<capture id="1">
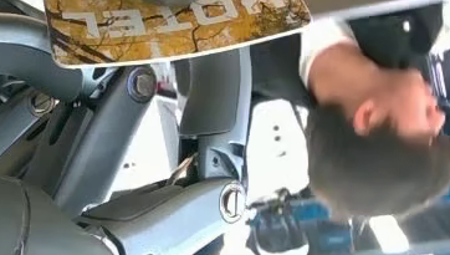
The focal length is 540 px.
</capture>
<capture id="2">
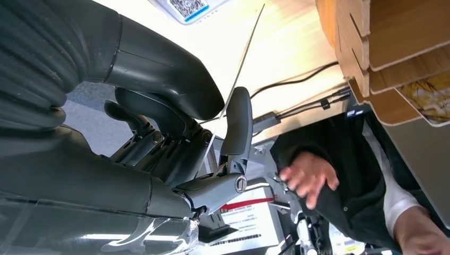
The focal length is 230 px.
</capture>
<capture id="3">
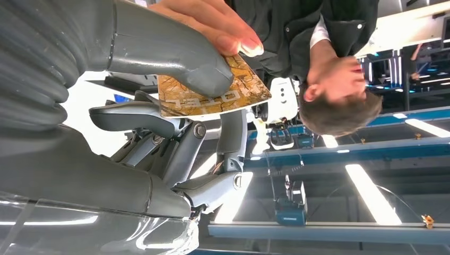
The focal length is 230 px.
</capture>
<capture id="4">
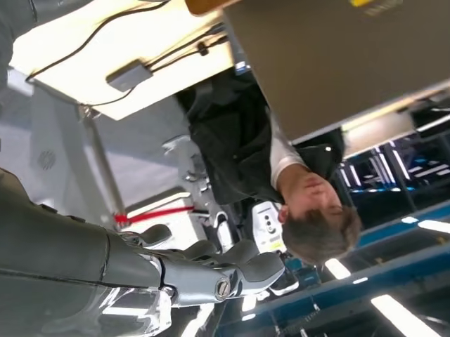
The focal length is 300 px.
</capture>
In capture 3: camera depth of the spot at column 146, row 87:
1.25 meters
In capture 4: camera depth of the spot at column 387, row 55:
0.35 meters
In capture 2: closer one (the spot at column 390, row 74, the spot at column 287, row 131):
the spot at column 390, row 74
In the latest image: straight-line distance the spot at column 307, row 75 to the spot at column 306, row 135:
0.08 meters
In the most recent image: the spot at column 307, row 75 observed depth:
0.36 meters
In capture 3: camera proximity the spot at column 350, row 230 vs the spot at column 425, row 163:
the spot at column 350, row 230
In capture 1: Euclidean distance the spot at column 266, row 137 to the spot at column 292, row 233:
0.41 meters
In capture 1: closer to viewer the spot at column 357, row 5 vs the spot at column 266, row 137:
the spot at column 357, row 5
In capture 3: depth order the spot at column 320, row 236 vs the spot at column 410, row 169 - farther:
the spot at column 410, row 169
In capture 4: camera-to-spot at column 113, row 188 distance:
2.03 meters
